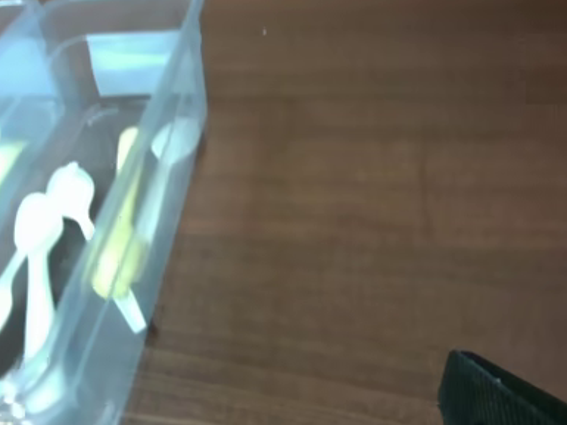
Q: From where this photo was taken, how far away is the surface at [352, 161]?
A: 351 millimetres
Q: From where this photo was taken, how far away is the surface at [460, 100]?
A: 394 millimetres
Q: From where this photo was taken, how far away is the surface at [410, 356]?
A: 248 millimetres
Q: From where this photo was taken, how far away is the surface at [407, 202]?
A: 320 millimetres
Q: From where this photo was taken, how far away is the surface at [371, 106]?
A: 395 millimetres
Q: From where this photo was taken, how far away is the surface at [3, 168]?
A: 356 millimetres
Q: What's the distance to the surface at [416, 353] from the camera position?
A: 250 millimetres
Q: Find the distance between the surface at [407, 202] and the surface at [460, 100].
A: 124 millimetres
